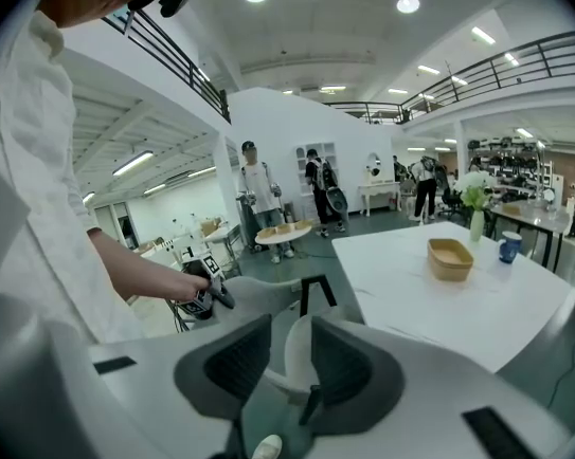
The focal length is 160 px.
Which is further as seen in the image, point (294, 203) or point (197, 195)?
point (197, 195)

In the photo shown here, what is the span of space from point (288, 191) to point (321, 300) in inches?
108.06

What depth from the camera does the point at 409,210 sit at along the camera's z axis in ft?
9.795

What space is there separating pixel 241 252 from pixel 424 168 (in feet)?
12.276

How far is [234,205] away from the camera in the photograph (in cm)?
298.8

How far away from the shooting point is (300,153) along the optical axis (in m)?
3.420

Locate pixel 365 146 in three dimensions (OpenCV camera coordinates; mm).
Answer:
(1879, -2044, 3421)

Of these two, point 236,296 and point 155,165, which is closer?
point 236,296

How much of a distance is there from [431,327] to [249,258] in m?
2.569

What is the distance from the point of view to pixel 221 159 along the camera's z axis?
9.198 feet

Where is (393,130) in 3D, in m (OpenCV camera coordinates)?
(3.186, -3.077, 3.914)

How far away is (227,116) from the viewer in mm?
3289

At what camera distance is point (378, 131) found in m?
3.358

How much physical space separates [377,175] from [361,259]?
3915 millimetres

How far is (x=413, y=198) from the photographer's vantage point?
2.868 metres

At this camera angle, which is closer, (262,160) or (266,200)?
(266,200)

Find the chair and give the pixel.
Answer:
(261, 293)

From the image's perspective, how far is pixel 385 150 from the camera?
346.2 cm
